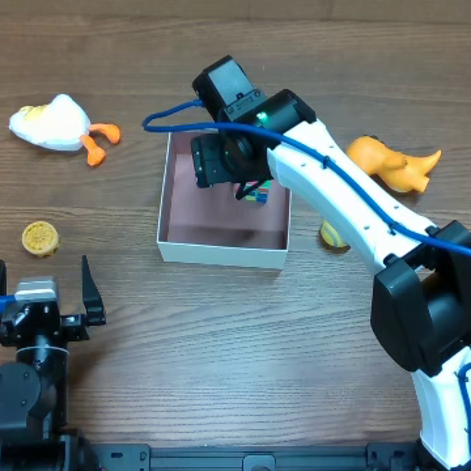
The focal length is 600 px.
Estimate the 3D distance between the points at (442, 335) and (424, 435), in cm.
21.7
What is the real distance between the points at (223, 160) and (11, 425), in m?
0.389
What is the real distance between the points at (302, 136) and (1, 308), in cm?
43.2
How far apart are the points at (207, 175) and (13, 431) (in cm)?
37.3
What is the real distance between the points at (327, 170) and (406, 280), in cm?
13.4
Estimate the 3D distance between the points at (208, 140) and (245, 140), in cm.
17.4
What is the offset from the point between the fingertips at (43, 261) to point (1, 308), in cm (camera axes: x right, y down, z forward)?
-4.6, 5.8, -1.6
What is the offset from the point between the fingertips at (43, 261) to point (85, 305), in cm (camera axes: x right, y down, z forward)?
6.4, 5.1, -4.0
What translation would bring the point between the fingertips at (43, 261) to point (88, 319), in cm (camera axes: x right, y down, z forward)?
5.9, 7.3, -1.2
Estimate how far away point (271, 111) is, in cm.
61.1
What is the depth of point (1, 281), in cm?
74.1
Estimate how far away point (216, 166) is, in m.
0.777
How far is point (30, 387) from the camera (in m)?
0.589
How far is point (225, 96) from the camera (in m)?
0.658
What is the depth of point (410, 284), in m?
0.488
